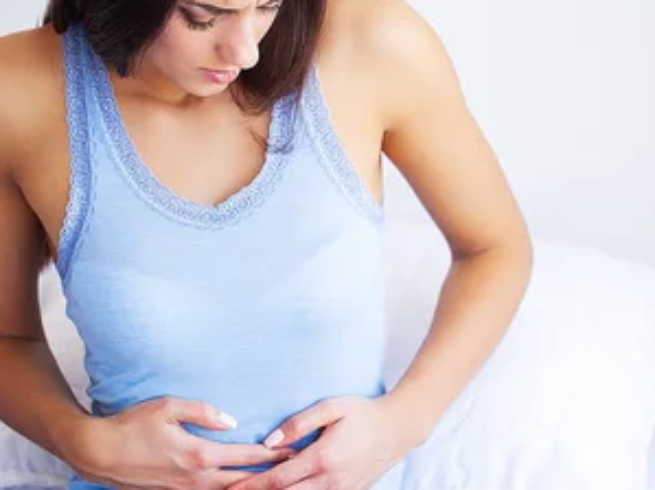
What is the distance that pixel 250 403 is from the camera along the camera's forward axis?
1450 millimetres

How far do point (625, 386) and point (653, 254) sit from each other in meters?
0.46

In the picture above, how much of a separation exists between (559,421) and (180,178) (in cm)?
49

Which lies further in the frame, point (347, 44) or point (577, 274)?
point (577, 274)

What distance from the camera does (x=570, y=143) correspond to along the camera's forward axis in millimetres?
2076

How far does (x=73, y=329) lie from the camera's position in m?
1.82

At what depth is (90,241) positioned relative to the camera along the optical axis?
4.72 feet

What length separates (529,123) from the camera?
6.85 feet

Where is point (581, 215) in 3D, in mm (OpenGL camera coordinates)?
(359, 42, -2103)

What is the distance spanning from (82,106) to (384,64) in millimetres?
298

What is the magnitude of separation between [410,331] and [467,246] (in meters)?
0.21

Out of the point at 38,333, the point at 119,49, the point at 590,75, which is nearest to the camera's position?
the point at 119,49

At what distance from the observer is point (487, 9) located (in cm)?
206

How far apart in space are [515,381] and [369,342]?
0.22 meters

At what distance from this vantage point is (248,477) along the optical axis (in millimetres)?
1397

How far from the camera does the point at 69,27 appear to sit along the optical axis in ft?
4.86

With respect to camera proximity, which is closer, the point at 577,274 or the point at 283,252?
the point at 283,252

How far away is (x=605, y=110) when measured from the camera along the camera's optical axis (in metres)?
2.04

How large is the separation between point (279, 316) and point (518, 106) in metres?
0.76

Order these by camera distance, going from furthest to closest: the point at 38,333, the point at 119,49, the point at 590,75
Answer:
the point at 590,75
the point at 38,333
the point at 119,49

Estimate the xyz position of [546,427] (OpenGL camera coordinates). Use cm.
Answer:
(24, -20, -161)

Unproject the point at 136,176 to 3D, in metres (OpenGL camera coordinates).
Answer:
(-0.18, 0.07, -1.45)
